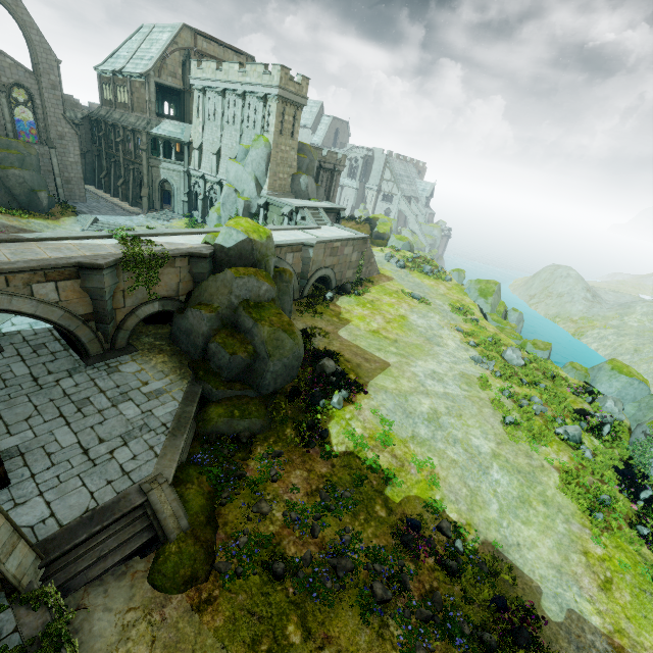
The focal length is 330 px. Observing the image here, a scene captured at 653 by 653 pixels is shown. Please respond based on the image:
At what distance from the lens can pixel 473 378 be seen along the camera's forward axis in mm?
21438

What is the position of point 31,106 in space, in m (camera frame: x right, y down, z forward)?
(-30.62, -22.79, 33.84)

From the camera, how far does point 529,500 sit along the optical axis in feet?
47.5

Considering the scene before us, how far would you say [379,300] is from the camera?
100 ft

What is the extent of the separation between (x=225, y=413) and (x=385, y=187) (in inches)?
2692

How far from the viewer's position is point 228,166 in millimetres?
33250

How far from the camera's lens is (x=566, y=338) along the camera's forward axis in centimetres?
5500

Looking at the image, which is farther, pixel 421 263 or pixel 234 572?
pixel 421 263

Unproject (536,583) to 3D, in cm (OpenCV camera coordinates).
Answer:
(765, 936, 1191)

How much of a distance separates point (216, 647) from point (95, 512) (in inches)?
204

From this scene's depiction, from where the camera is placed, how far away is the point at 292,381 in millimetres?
17359

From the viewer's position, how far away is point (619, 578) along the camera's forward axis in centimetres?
1241

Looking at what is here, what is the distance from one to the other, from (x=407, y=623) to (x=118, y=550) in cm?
904

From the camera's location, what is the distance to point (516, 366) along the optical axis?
23.9 m

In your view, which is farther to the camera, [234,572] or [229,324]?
[229,324]

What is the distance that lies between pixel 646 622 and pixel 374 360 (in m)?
14.9

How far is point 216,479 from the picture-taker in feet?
41.9

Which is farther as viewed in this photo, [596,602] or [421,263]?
[421,263]

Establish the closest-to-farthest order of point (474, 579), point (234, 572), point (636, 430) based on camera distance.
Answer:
1. point (234, 572)
2. point (474, 579)
3. point (636, 430)

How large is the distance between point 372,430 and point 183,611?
9643mm

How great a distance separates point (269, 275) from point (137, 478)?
11.2m

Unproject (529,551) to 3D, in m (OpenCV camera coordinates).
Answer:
(8.09, 8.98, 13.04)

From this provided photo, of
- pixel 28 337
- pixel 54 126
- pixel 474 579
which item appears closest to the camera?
pixel 474 579
